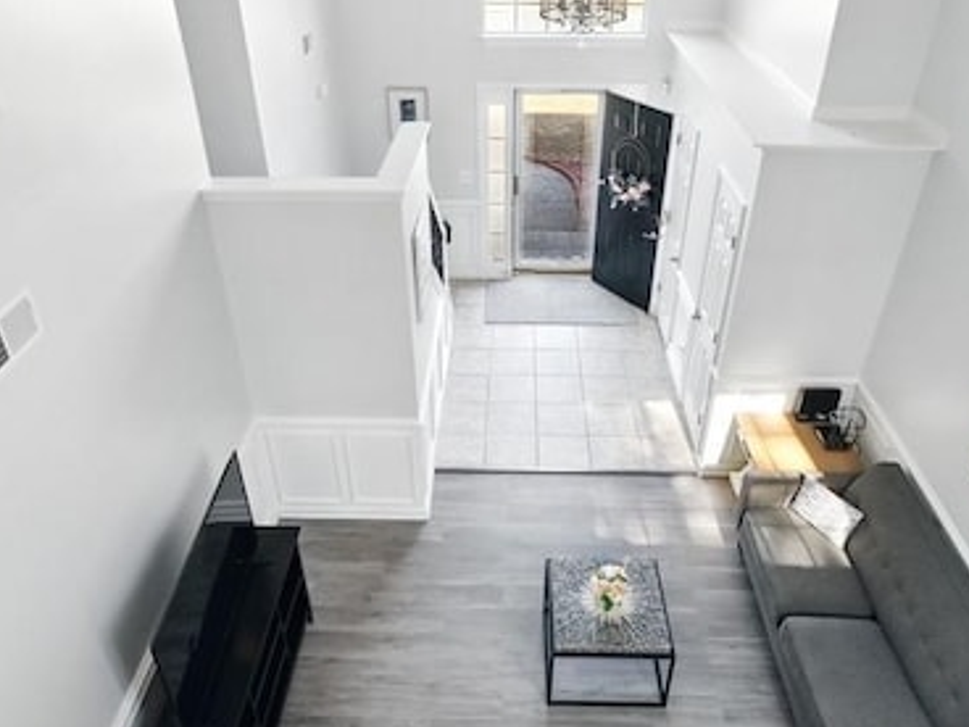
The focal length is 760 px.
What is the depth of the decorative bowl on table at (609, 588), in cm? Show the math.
Opposite edges: (609, 561), (609, 624)
Physical size ≈ 35.0 cm
Size in the image = 624 − 561 = 63 px
Depth = focal length × physical size ÷ size in the image = 760 × 35.0 ÷ 63 = 422.2 cm
